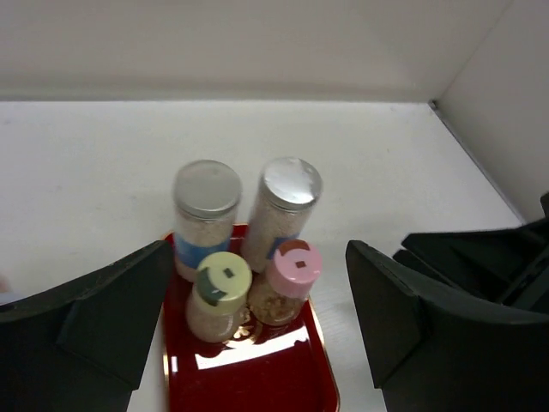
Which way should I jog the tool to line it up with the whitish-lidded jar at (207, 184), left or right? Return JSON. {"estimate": "left"}
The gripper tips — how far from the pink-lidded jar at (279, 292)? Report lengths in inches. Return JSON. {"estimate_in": 7.2}
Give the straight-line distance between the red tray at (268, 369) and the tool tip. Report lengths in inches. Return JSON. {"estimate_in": 10.0}
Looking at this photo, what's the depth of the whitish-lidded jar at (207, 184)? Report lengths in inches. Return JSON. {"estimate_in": 11.3}
